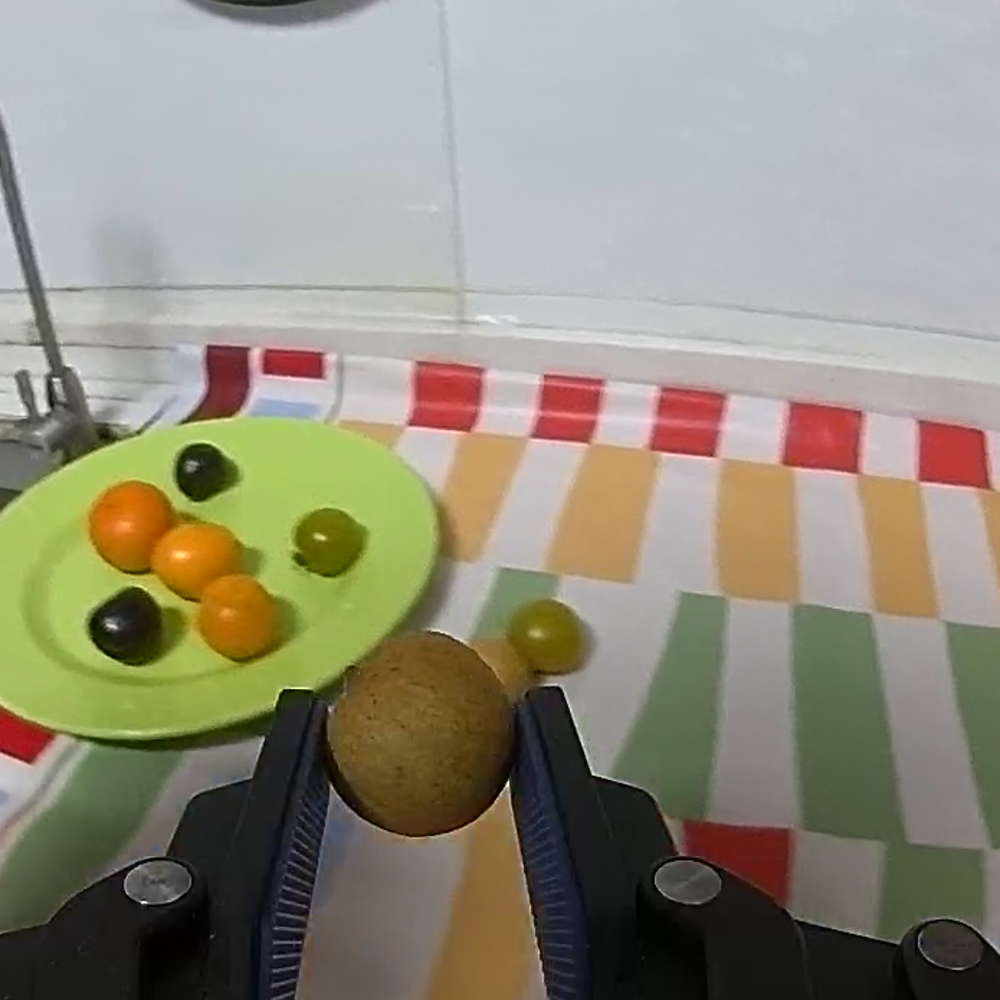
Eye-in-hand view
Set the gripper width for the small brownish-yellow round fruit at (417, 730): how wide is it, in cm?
2.3 cm.
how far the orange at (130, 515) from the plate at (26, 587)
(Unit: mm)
62 mm.
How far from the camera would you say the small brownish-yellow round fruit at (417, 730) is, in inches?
4.2 in.
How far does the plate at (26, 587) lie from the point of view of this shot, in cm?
37.2 cm.
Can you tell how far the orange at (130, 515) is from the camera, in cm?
37.2 cm.
